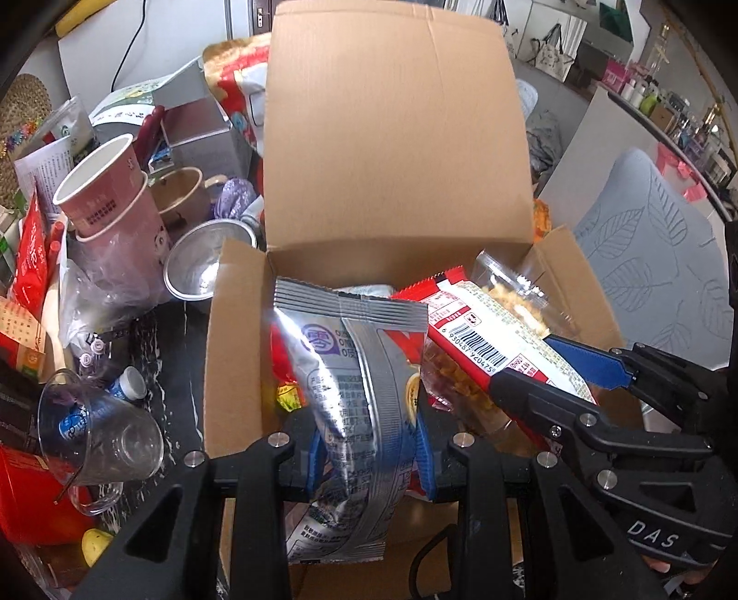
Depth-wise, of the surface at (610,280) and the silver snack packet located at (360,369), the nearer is the silver snack packet located at (360,369).
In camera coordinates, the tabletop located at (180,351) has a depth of 23.7 cm.
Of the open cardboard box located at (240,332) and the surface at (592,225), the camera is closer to the open cardboard box located at (240,332).
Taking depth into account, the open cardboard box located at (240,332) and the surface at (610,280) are 56.2 cm apart.
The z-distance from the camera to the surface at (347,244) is 20.0 cm.
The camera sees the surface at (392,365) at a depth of 9.4 cm.
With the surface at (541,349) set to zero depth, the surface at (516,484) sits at -6.1 cm.
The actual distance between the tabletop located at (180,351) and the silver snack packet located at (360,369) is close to 23.9 cm.
